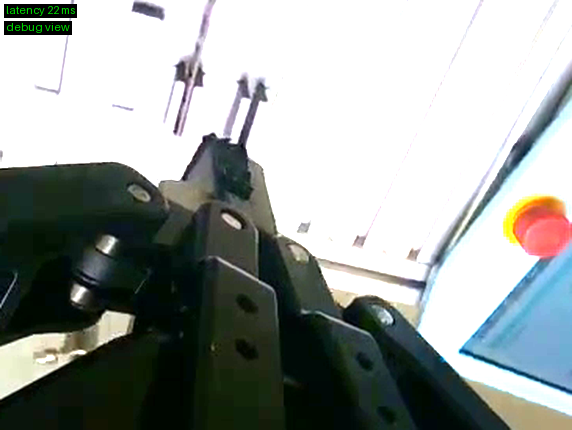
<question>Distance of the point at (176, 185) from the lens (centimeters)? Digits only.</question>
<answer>13.3</answer>
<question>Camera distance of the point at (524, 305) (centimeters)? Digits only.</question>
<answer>42.6</answer>
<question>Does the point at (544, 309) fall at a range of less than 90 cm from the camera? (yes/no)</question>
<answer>Yes</answer>
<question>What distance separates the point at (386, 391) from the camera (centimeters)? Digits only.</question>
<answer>9.1</answer>
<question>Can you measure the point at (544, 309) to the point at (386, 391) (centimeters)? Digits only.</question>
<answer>37.6</answer>
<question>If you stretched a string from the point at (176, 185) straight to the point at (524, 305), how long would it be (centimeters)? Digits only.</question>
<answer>34.9</answer>
